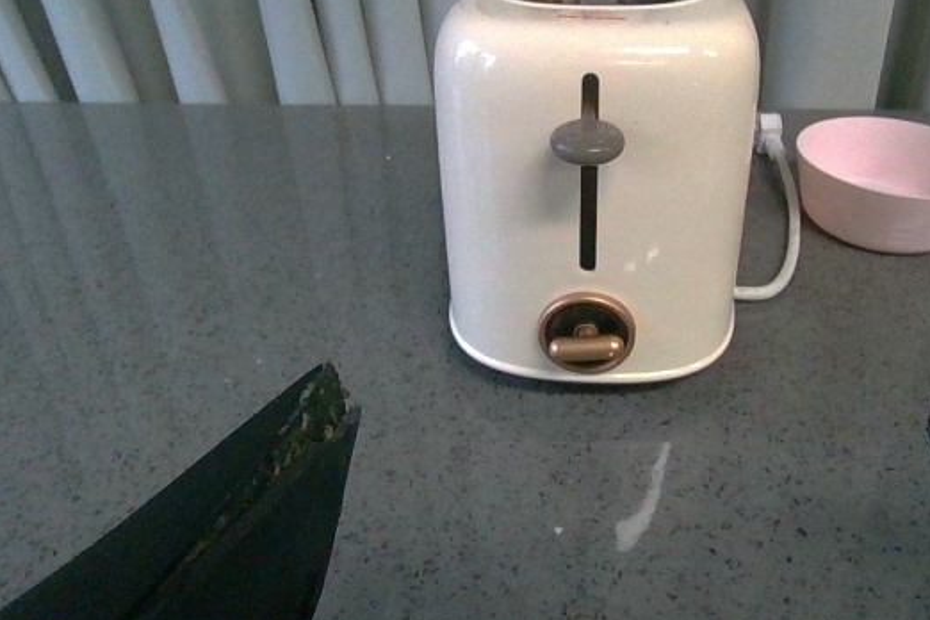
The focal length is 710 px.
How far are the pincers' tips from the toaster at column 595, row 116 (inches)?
6.0 in.

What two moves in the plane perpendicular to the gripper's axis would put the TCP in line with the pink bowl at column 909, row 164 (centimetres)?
Right by 22.3 cm, down by 13.4 cm.

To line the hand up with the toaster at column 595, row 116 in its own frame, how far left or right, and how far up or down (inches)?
Right by 0.1 in, down by 0.8 in.

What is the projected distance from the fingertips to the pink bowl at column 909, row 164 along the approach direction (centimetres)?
35.4 cm.

